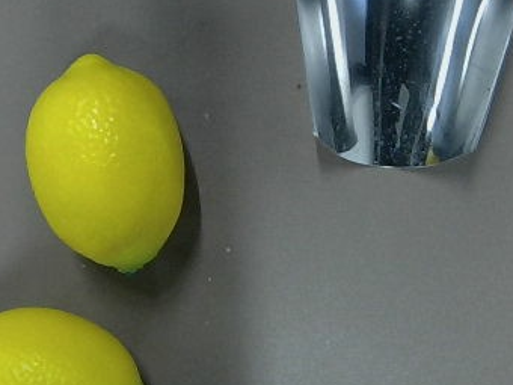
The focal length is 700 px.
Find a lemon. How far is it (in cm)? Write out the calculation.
Position in the image: (104, 145)
Opposite edges: (65, 242), (147, 79)
Apparent size = sqrt((147 - 65)^2 + (242 - 79)^2) = 182 px
True size ≈ 7.5 cm
Distance = focal length * true size / apparent size = 700 * 7.5 / 182 = 28.8 cm
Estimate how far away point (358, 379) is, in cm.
32.3
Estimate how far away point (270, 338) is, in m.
0.328
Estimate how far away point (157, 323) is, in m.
0.333
